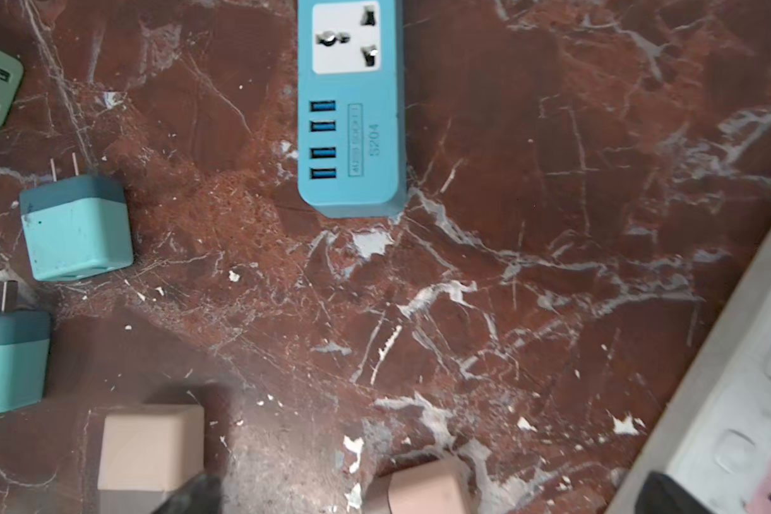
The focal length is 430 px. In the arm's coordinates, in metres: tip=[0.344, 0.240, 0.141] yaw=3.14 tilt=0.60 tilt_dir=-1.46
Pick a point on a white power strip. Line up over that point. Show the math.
White power strip: at (754, 392)
Where the gripper would land: (440, 385)
Error right in the picture ≈ 0.138 m
Error up in the picture ≈ 0.002 m
Picture right, in the arm's axes = (cos(yaw), sin(yaw)) = (cos(3.14), sin(3.14)) = (-1.000, 0.002)
Picture up, in the arm's axes = (-sin(yaw), cos(yaw)) = (-0.002, -1.000)
Move = error right × picture right + error up × picture up = 0.138 × (-1.000, 0.002) + 0.002 × (-0.002, -1.000) = (-0.138, -0.002) m
Target = tip + move = (0.344, 0.240) + (-0.138, -0.002) = (0.206, 0.238) m
Distance to move = √((-0.138)² + (-0.002)²) = 0.138 m
Lined up already (within 0.02 m)? 0.138 ≥ 0.02, so no
